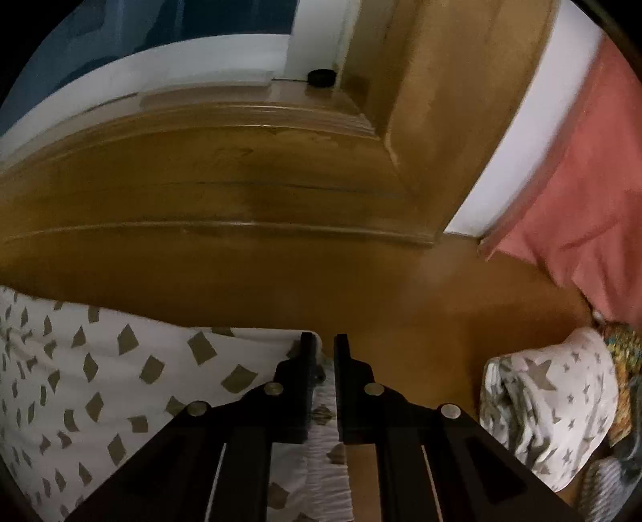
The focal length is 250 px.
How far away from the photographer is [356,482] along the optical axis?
106mm

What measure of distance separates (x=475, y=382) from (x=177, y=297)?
0.229 m

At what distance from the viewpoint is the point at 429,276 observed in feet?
0.647

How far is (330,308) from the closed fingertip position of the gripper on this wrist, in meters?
0.041

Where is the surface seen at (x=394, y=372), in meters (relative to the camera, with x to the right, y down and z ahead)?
(0.050, 0.067, 0.151)

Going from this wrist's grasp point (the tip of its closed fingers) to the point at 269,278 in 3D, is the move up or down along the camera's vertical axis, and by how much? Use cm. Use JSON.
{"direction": "up", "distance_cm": 3.3}

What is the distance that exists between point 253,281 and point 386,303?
9.8cm

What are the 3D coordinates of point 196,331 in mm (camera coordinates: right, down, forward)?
(-67, 31, 119)

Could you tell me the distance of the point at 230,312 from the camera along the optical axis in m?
0.154

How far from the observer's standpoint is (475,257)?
221mm

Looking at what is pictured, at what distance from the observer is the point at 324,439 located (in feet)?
0.315

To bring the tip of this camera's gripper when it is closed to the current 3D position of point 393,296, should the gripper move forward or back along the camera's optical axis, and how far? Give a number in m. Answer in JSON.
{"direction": "forward", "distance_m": 0.053}

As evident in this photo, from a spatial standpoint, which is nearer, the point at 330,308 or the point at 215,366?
the point at 215,366

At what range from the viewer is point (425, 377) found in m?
0.151

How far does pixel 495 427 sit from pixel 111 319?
0.256 metres

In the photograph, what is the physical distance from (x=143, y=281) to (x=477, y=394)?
0.267 meters

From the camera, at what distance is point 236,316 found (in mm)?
154

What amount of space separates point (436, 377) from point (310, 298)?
108 millimetres

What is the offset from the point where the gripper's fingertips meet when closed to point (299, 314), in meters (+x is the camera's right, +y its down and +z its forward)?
(-0.015, -0.009, 0.033)

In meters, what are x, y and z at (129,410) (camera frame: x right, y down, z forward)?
(-0.101, 0.074, 0.087)

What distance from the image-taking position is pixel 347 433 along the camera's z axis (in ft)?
0.206

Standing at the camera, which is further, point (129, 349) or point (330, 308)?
point (330, 308)

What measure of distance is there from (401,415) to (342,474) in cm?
5.8

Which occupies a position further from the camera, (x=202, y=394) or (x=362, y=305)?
(x=362, y=305)

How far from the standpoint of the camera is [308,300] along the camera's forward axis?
169 millimetres
